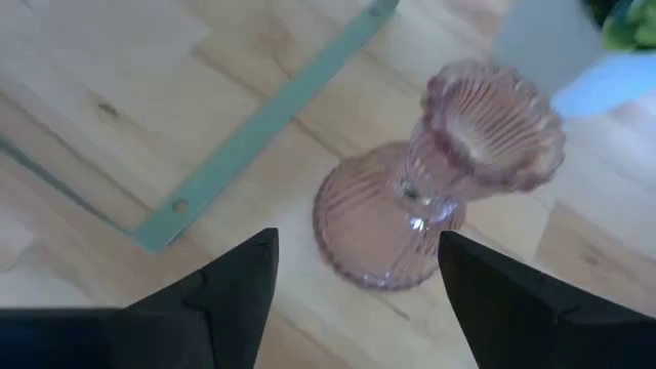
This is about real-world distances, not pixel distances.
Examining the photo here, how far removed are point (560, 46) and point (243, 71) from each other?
0.526 ft

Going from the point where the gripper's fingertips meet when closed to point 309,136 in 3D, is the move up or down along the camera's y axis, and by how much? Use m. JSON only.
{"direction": "up", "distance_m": 0.045}

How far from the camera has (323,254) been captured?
15.2 cm

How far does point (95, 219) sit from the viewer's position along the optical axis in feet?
0.46

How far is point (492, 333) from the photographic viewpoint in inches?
3.05

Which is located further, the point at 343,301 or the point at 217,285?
the point at 343,301

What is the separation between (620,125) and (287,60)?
22.2 cm

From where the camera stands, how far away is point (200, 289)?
0.07 meters

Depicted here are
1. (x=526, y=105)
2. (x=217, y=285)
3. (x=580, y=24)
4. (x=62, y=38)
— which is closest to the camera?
(x=217, y=285)

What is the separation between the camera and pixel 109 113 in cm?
16.0

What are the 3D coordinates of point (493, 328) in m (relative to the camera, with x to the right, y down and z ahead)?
(0.038, 0.033, 0.077)

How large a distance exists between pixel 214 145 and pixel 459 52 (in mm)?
167

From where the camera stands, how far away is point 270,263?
0.09 m

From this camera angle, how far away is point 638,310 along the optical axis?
17.0cm

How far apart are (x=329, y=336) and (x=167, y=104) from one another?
136 millimetres

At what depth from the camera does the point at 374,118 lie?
0.19 meters

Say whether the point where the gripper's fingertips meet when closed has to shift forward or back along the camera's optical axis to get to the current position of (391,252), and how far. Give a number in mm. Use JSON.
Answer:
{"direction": "forward", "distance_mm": 43}

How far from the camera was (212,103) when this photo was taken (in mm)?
172

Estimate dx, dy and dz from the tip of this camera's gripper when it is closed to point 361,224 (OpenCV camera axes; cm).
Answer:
(0.4, -0.1, 4.5)

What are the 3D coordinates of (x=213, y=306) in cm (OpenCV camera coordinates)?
(-2.1, 2.2, 6.1)

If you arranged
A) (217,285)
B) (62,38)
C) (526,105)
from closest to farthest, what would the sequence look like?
1. (217,285)
2. (526,105)
3. (62,38)

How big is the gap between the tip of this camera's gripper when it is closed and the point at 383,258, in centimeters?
4.7

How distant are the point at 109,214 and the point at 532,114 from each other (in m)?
0.17

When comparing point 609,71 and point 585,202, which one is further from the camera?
point 585,202

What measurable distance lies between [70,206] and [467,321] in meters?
0.16

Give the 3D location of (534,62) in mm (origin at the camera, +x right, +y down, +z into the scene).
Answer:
(110, -67, 178)
